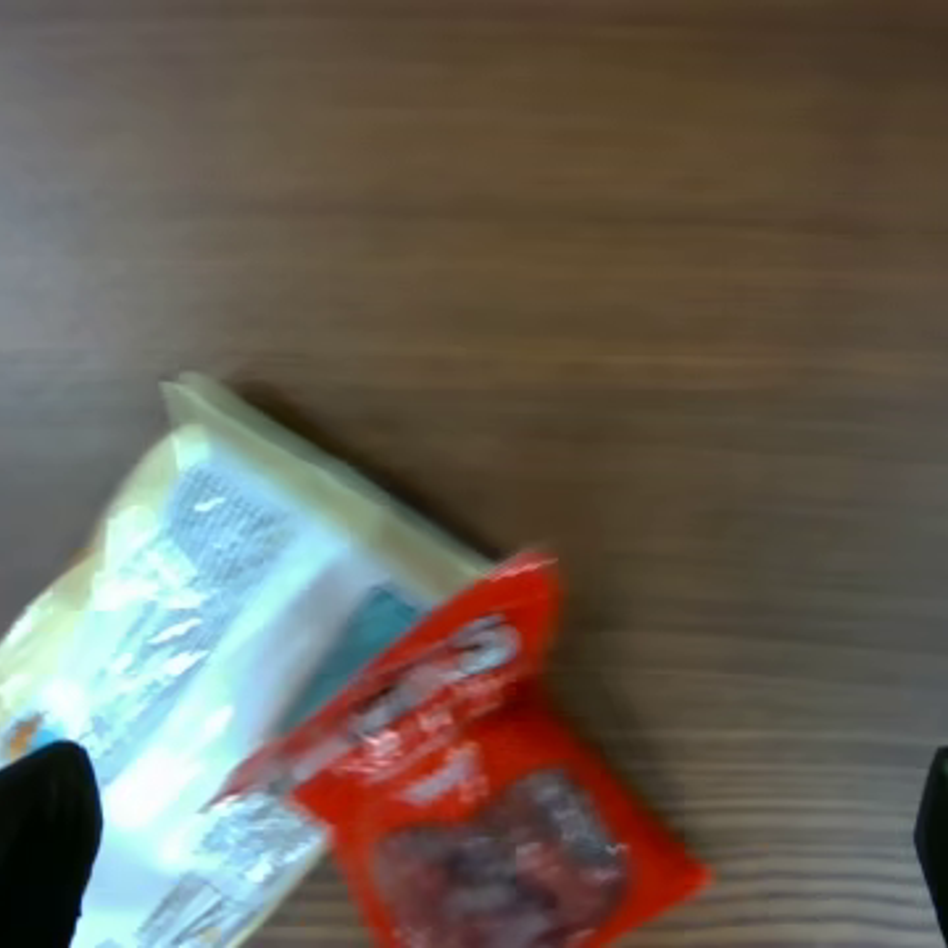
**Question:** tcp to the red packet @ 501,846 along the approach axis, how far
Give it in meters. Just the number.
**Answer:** 0.118

